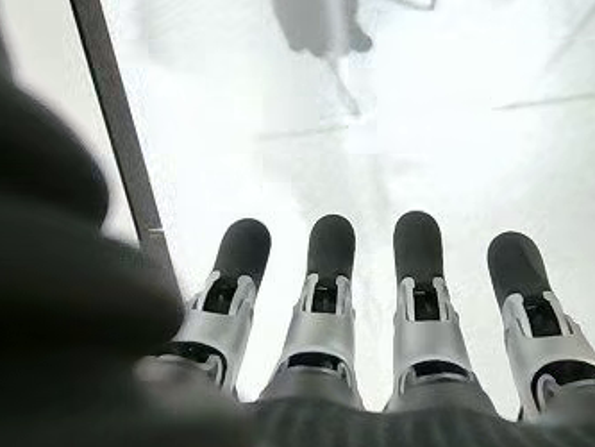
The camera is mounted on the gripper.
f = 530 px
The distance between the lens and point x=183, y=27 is 22.4 in.
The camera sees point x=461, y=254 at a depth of 22.8 in.
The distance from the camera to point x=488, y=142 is 21.2 in.
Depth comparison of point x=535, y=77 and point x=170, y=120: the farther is point x=170, y=120.
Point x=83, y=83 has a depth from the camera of 21.1 in.
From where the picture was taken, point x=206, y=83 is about 22.9 in away.
